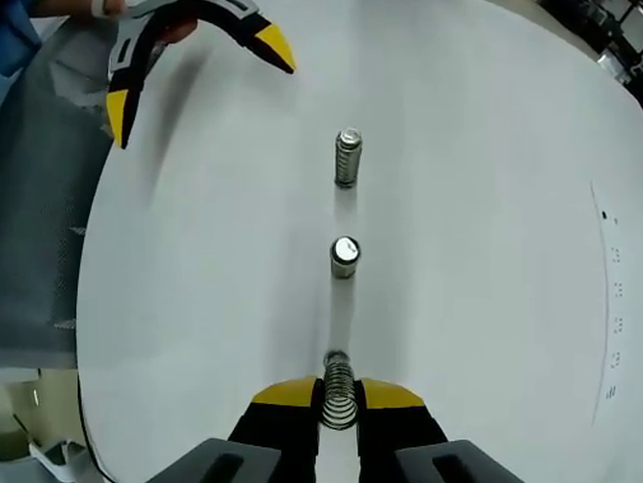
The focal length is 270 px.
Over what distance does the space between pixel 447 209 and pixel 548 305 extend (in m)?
0.128

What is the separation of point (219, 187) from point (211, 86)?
13.2 cm

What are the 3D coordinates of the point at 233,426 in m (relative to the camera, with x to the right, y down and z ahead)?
(-0.067, 0.134, 0.157)

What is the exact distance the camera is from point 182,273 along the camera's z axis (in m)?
0.187

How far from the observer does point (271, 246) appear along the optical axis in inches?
7.44

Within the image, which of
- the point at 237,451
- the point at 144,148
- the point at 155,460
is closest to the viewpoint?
the point at 237,451

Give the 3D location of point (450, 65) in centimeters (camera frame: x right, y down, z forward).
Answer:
(14.2, -20.5, 23.4)

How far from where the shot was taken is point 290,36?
25.2cm

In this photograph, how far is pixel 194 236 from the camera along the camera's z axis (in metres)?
0.194

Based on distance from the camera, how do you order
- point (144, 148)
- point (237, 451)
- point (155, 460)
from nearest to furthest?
point (237, 451) → point (155, 460) → point (144, 148)

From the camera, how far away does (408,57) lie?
237 mm

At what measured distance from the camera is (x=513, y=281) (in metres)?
0.175

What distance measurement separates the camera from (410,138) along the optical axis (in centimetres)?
20.8

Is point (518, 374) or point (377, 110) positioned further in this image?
point (377, 110)

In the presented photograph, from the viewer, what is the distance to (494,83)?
229 mm

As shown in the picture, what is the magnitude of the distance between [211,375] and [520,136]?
355 mm

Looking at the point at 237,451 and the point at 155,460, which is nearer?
the point at 237,451

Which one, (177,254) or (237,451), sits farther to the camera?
(177,254)

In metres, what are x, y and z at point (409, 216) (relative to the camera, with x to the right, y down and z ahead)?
(0.064, -0.019, 0.191)

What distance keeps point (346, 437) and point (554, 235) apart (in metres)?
0.251

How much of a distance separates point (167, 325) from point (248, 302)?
0.073 m

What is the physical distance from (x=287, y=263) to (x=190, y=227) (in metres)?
0.085

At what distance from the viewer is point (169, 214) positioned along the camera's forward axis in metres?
0.200
